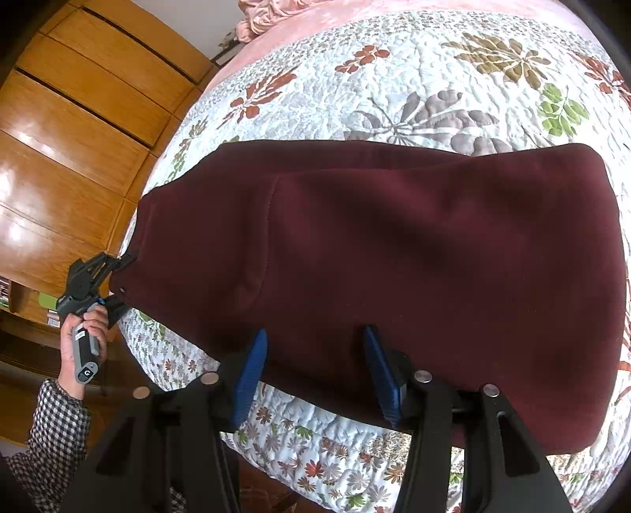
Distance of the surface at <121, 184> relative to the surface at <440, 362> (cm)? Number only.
186.7

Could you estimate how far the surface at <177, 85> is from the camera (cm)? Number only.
133.2

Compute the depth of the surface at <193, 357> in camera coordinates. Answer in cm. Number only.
20.9

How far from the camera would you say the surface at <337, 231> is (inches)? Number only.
5.8

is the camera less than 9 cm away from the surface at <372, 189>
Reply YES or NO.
NO

